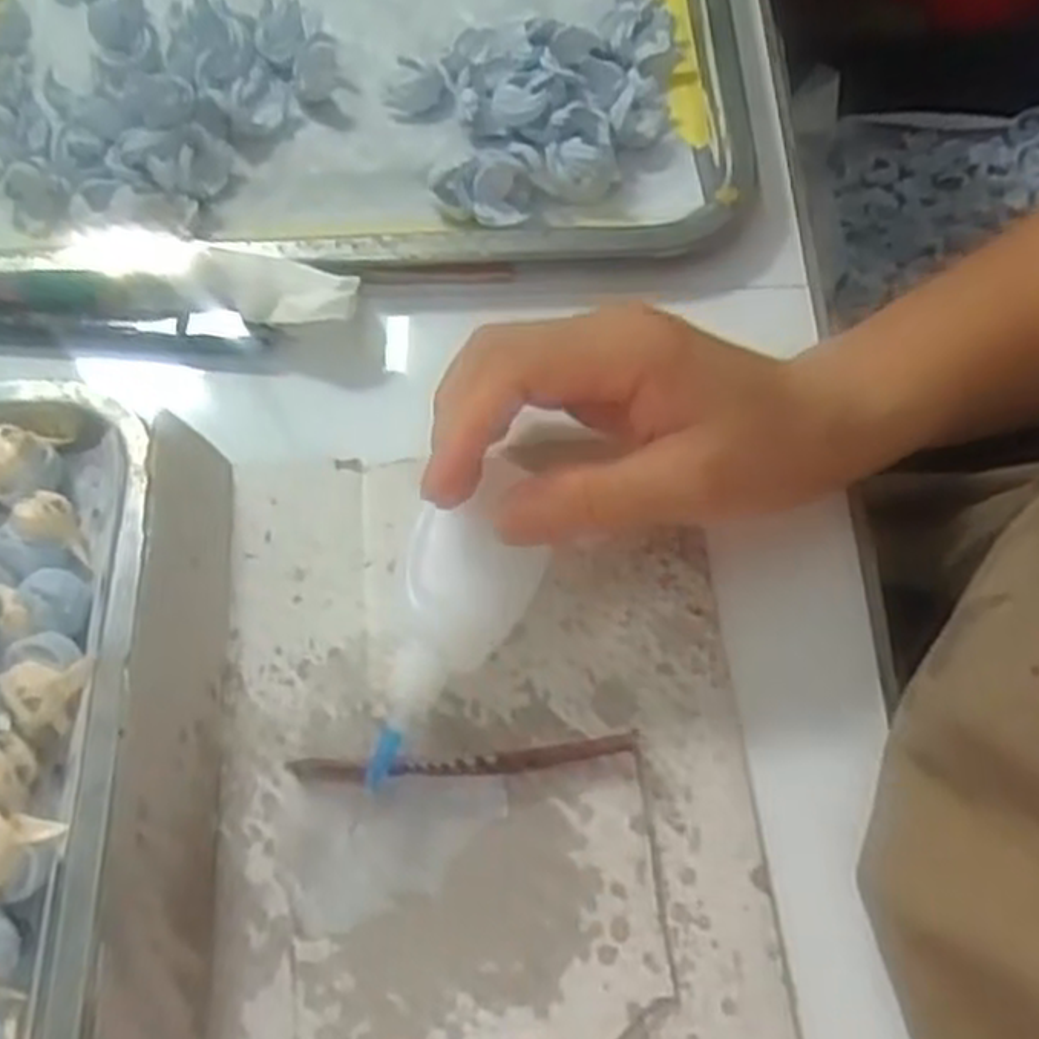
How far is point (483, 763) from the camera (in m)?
0.335
